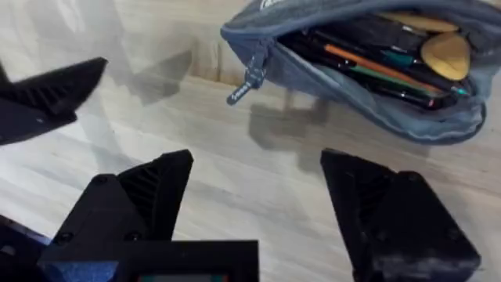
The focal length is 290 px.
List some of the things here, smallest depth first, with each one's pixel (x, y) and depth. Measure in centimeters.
gray pencil case: [253, 34], 22.4 cm
orange pencil: [363, 62], 24.9 cm
black pen: [409, 95], 25.5 cm

